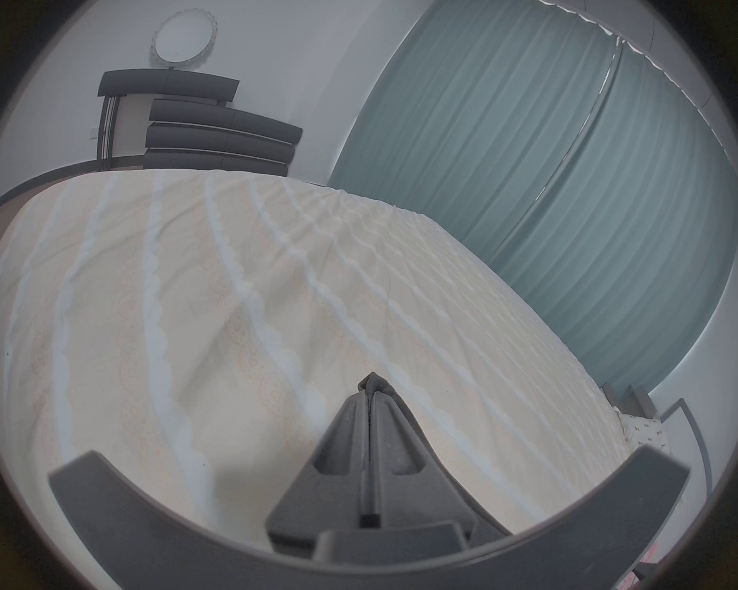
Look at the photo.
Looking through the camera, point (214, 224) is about 19 centimetres away.
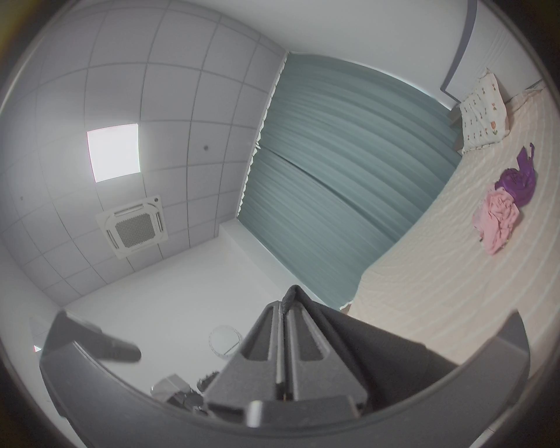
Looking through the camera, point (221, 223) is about 324 centimetres away.
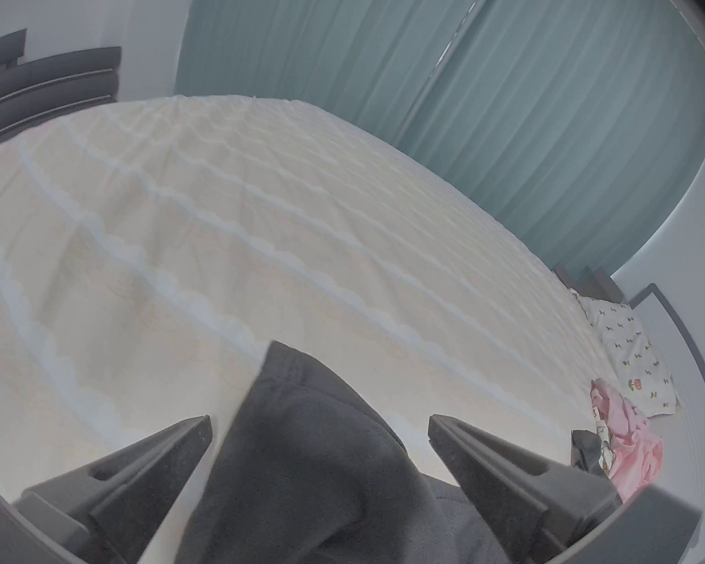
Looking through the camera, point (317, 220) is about 25 centimetres away.
